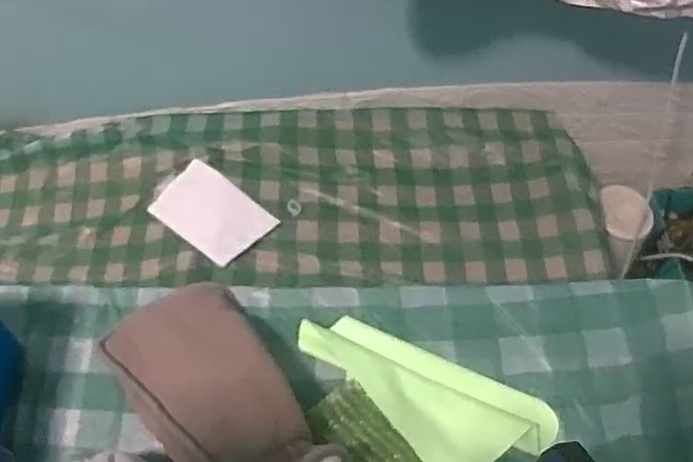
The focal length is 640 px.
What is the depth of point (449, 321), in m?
0.45
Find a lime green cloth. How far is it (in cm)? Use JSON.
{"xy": [459, 418], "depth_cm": 40.5}
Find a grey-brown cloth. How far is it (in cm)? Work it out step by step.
Position in the image: (190, 362)
Opposite edges: (168, 454), (281, 373)
Size in the image = sqrt((281 - 168)^2 + (454 - 373)^2) = 139 px
Actual size ≈ 9.0 cm
Depth = focal length * actual size / size in the image = 640 * 9.0 / 139 = 41.4 cm
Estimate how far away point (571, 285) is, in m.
0.45
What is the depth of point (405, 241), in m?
0.89
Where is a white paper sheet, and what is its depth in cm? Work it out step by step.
Position in the image: (207, 209)
Opposite edges: (190, 244), (236, 186)
Size in the image = sqrt((236 - 190)^2 + (244 - 186)^2) = 74 px
Actual size ≈ 11.3 cm
Depth = focal length * actual size / size in the image = 640 * 11.3 / 74 = 97.7 cm
